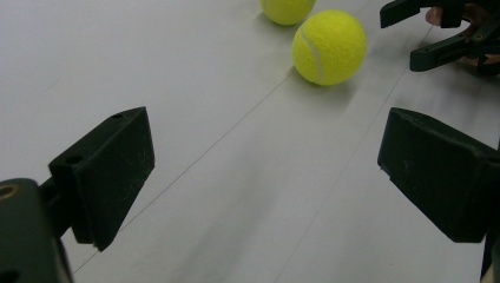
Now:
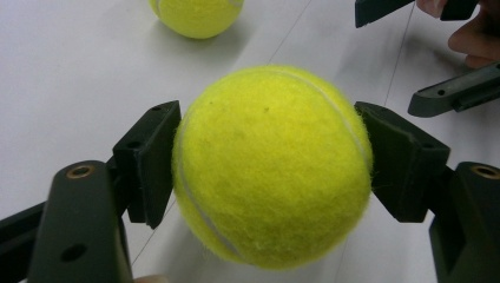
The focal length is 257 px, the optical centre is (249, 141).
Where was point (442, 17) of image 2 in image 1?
[441, 25]
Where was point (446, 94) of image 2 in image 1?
[429, 50]
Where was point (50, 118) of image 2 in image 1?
[204, 50]
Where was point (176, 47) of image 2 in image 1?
[268, 28]
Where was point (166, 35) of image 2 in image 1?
[263, 22]
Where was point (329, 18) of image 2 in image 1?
[366, 25]
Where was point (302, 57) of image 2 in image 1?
hidden
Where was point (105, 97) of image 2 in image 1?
[231, 45]
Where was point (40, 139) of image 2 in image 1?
[200, 58]
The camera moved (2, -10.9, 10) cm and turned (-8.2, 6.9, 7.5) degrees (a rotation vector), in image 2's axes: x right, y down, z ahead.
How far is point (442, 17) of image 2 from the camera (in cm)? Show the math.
Same point in image 1: (441, 25)
Lens distortion: small
With the camera's turn undone = (441, 25) rotated by (8.2, -6.9, -7.5) degrees = (391, -34)
Parallax in x = 391 - 442 = -51 px
Pixels from centre = 391 - 249 = 142 px
Depth = (focal length × move right - pixels from centre × move ahead) / parallax = (257 × 2 - 142 × 10) / (-51) = (514 - 1420) / (-51) = -906 / (-51) = 17.8 cm
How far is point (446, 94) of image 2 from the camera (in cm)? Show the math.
Same point in image 1: (429, 50)
Lens distortion: small
With the camera's turn undone = (429, 50) rotated by (8.2, -6.9, -7.5) degrees = (381, -7)
Parallax in y = -7 - 94 = -101 px
Pixels from centre = -7 - 141 = -148 px
Depth = (focal length × move down - pixels from centre × move ahead) / parallax = (257 × (-10.9) - (-148) × 10) / (-101) = (-2801.3 - (-1480)) / (-101) = -1321.3 / (-101) = 13.1 cm
